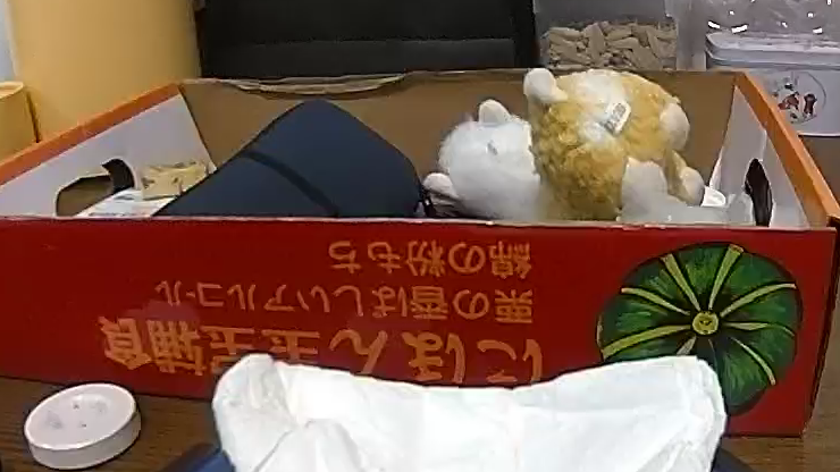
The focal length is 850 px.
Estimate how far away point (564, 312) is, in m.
0.24
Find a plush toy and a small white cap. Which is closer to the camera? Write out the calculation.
Plush toy: at (587, 119), depth: about 28.9 cm
Small white cap: at (83, 426), depth: about 25.2 cm
Compare the depths: 25.2 < 28.9
Closer: small white cap
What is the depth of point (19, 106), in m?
0.51
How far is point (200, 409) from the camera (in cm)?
27.6
